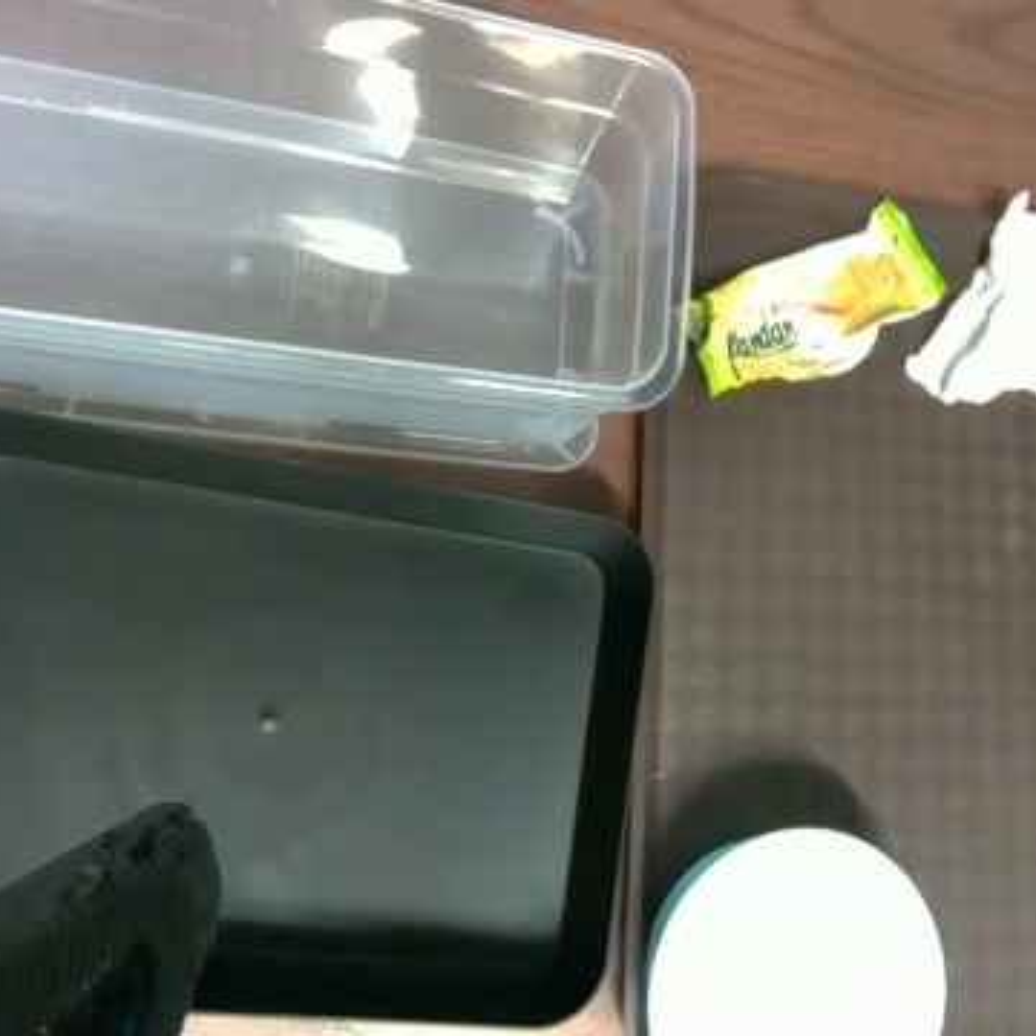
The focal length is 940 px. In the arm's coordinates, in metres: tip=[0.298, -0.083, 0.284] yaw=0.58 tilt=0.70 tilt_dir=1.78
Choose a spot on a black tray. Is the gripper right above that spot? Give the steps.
Black tray: at (145, 620)
Going straight down, the gripper lands at: (412, 738)
Offset right in the picture ~ -0.100 m
Offset up in the picture ~ 0.043 m
Picture right, in the arm's axes = (cos(yaw), sin(yaw)) = (cos(0.58), sin(0.58)) = (0.836, 0.548)
Picture up, in the arm's axes = (-sin(yaw), cos(yaw)) = (-0.548, 0.836)
Move = offset right * picture right + offset up * picture up = -0.100 * (0.836, 0.548) + 0.043 * (-0.548, 0.836) = (-0.107, -0.019) m
Target = tip + move = (0.298, -0.083) + (-0.107, -0.019) = (0.191, -0.102) m
Distance to move = sqrt((-0.107)**2 + (-0.019)**2) = 0.109 m
Lined up (within 0.02 m)? 0.109 >= 0.02, so no
